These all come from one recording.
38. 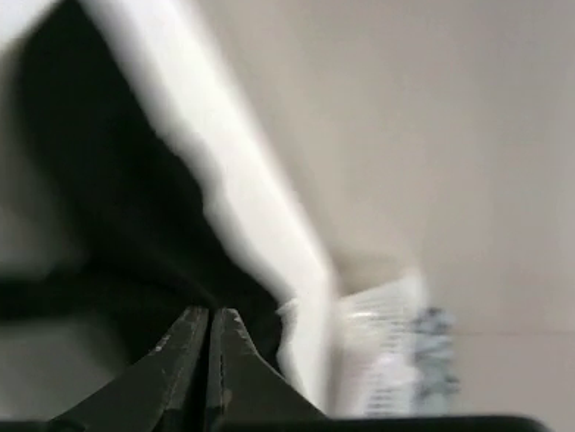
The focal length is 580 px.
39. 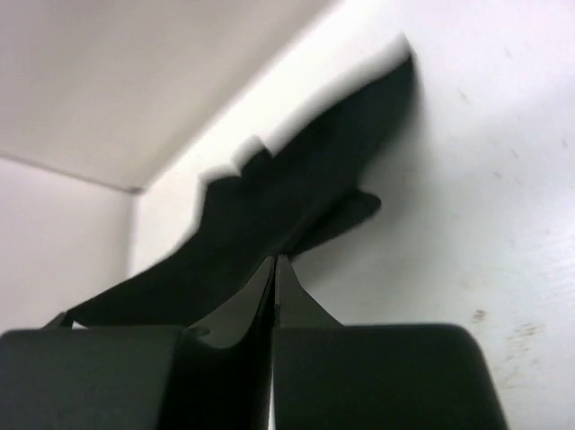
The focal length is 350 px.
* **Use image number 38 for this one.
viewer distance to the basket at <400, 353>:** 76.6 cm
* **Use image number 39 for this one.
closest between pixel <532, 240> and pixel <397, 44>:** pixel <532, 240>
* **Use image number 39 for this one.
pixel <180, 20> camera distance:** 50.3 cm
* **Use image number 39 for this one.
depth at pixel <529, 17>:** 26.7 cm
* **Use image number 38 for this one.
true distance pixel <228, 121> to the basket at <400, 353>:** 40.3 cm
